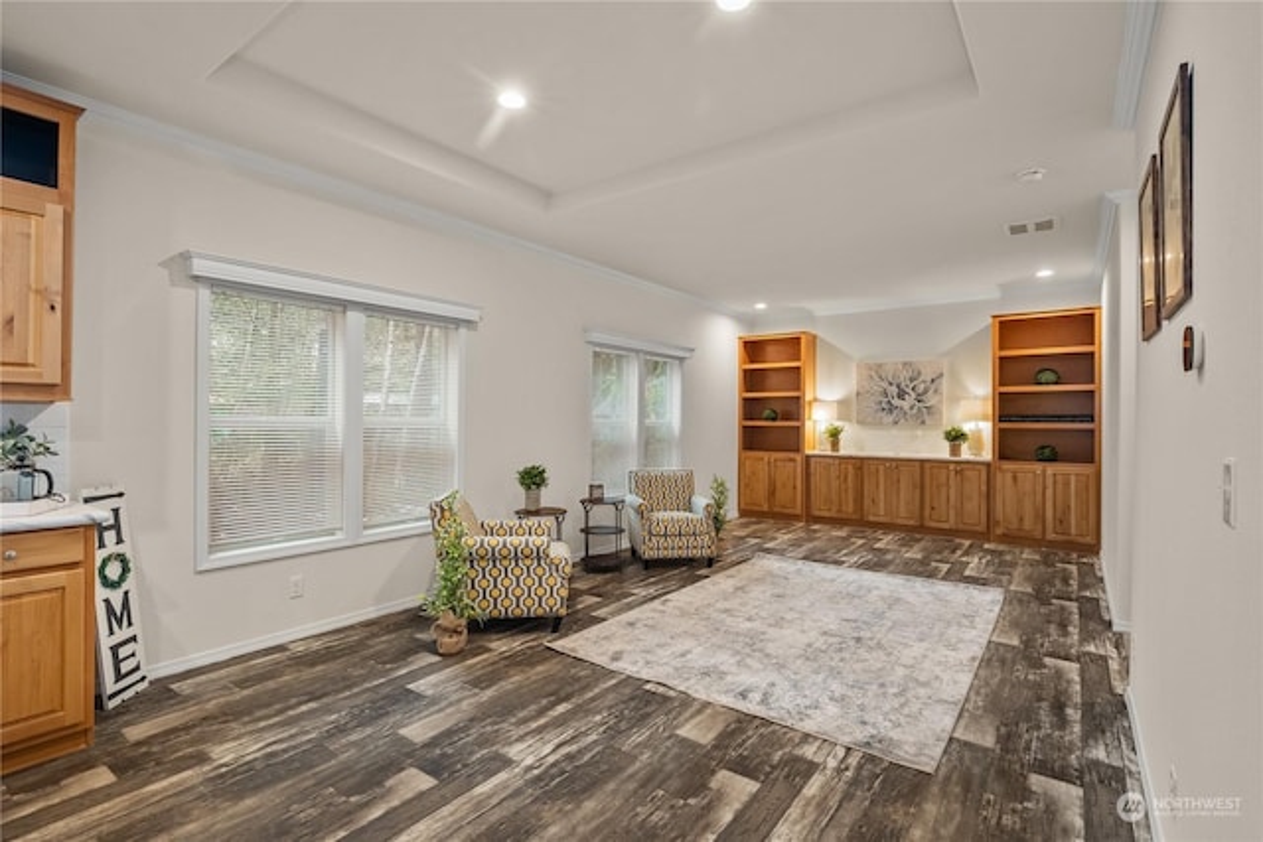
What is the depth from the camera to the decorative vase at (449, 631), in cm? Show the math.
Edges: (447, 611), (447, 656)
Physical size across the line of sight ≈ 24.6 cm
Apparent size = 656 - 611 = 45 px
Focal length ≈ 630 px
Distance from the camera = focal length · physical size / apparent size = 630 · 24.6 / 45 = 344.4 cm
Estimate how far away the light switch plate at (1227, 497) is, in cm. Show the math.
Edges: (1228, 458), (1228, 527)
Physical size across the line of sight ≈ 13.0 cm
Apparent size = 527 - 458 = 69 px
Distance from the camera = focal length · physical size / apparent size = 630 · 13.0 / 69 = 118.7 cm
